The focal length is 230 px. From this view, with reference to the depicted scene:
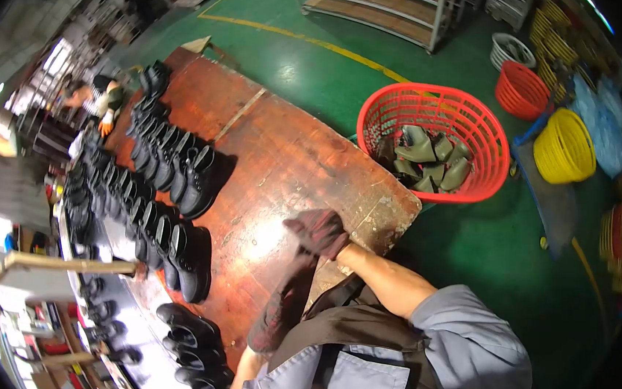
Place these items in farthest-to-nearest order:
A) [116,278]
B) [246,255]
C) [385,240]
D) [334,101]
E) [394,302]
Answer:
1. [334,101]
2. [116,278]
3. [246,255]
4. [385,240]
5. [394,302]

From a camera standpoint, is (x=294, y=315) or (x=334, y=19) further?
(x=334, y=19)

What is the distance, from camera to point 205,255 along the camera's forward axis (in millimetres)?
707

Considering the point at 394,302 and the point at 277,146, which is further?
the point at 277,146

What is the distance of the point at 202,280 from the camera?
27.07 inches

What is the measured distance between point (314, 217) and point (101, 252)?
1.557 metres

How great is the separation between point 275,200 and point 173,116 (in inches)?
30.06

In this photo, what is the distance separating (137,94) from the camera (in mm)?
1112

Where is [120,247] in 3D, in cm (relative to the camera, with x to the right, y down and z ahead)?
(-101.9, 29.1, 87.1)

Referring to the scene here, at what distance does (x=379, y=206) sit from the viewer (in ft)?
2.211

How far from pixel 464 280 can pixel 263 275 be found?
129.7cm

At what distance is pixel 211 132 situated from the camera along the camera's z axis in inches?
34.53

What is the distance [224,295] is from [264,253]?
0.719 ft

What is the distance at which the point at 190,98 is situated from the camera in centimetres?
96.8

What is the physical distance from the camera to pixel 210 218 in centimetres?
77.6

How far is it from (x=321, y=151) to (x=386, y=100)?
0.382 metres

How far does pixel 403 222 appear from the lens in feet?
2.126

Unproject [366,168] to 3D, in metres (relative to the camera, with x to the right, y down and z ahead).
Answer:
(0.179, -0.083, 0.712)

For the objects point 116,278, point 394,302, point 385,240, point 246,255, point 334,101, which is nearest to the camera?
point 394,302

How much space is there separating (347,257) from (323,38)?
2.171 meters

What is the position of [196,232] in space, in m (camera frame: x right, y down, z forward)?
(-0.387, 0.131, 0.690)

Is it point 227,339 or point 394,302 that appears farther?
point 227,339

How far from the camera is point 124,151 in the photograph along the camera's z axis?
1006mm
